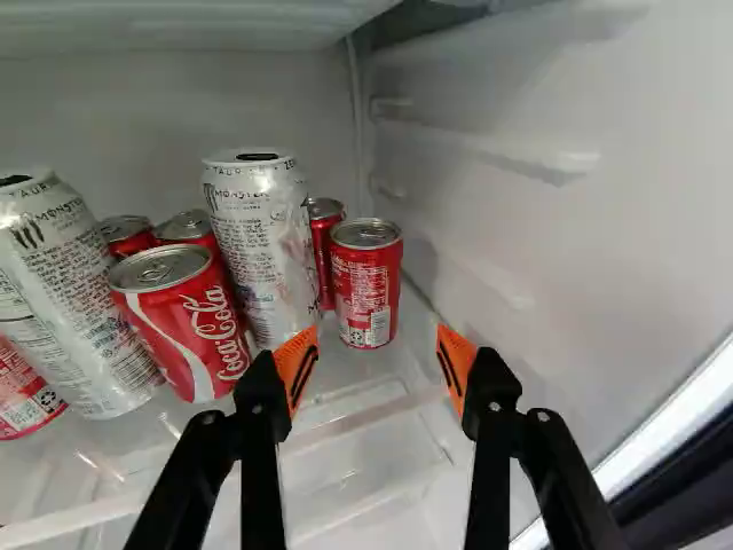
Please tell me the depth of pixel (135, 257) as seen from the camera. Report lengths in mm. 169 millimeters.
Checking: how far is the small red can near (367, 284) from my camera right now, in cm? 20.7 centimeters.
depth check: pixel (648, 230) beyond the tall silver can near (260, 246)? Nope.
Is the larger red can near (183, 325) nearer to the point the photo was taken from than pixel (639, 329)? Nope.
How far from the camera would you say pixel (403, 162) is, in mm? 287 millimeters.
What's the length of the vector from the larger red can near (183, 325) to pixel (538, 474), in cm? 19.4 centimeters.
